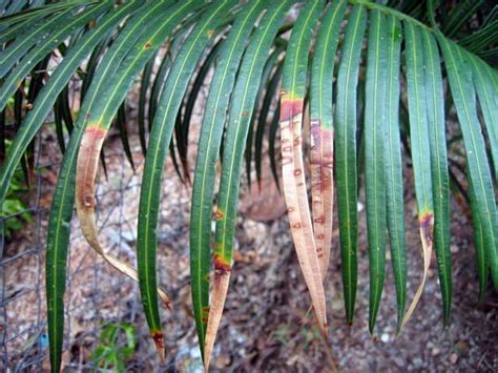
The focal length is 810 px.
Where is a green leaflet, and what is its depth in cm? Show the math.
Location: (376, 162)
Edges: (370, 332), (376, 11)
Size in the image = √((376 − 370)² + (332 − 11)²) = 321 px
Real size ≈ 30.0 cm
Distance from the camera = focal length × real size ÷ size in the image = 810 × 30.0 ÷ 321 = 75.7 cm
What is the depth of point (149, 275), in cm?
72.1
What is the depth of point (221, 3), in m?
0.860
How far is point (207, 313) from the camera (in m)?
0.719
